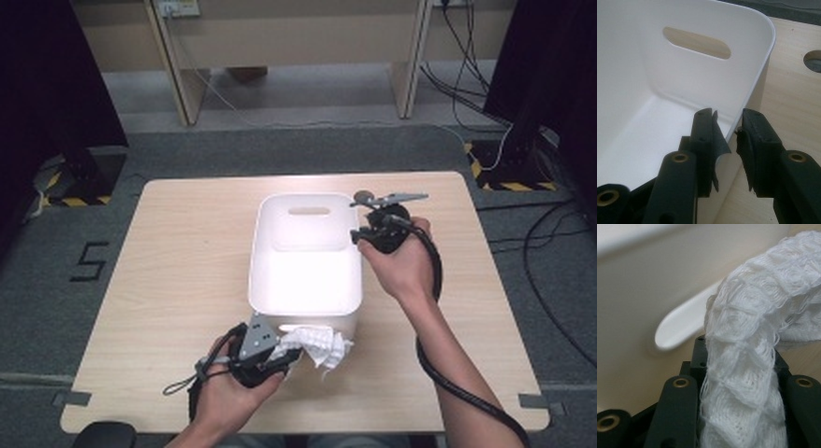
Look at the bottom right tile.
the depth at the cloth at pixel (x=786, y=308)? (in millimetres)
Around 78 millimetres
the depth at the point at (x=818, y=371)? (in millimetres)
Around 195 millimetres
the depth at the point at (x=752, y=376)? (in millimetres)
Around 69 millimetres
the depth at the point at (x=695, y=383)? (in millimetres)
Around 74 millimetres
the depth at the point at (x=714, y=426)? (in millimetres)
Around 64 millimetres
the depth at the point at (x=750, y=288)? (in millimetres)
Around 78 millimetres
